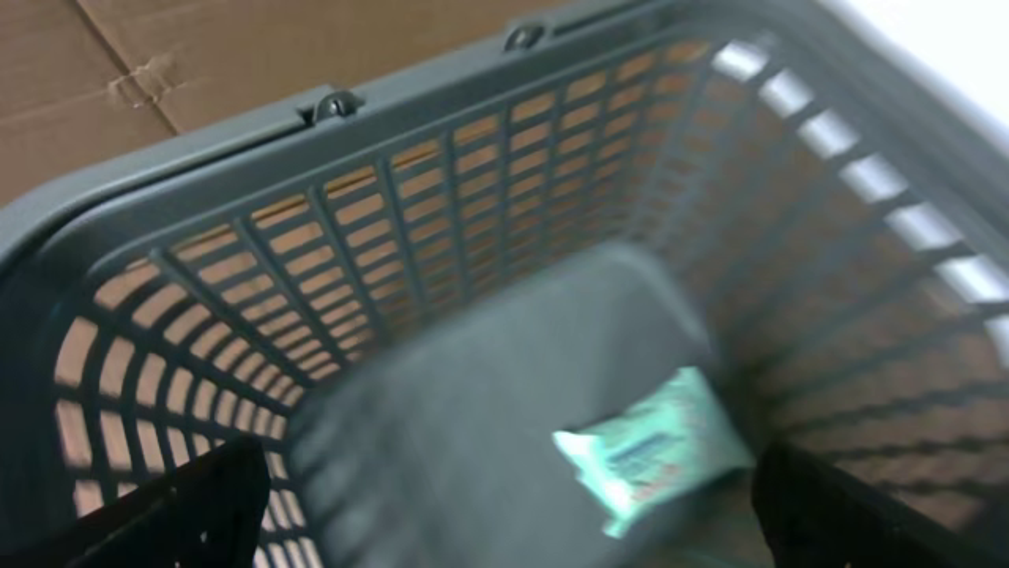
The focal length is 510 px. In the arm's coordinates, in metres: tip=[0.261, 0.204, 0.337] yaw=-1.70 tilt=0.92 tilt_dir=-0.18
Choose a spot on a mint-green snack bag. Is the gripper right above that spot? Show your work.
Mint-green snack bag: at (650, 455)
Going straight down, the gripper lands at: (472, 519)
Offset right in the picture ≈ 0.135 m
Offset up in the picture ≈ 0.047 m
Picture right, in the arm's axes = (cos(yaw), sin(yaw)) = (cos(-1.70), sin(-1.70)) = (-0.129, -0.992)
Picture up, in the arm's axes = (-sin(yaw), cos(yaw)) = (0.992, -0.129)
Move = offset right · picture right + offset up · picture up = 0.135 · (-0.129, -0.992) + 0.047 · (0.992, -0.129) = (0.029, -0.140) m
New position = tip + move = (0.261, 0.204) + (0.029, -0.140) = (0.290, 0.064) m
Length of the move = √(0.029² + (-0.140)²) = 0.143 m
Lined up (within 0.02 m)? 0.143 ≥ 0.02, so no
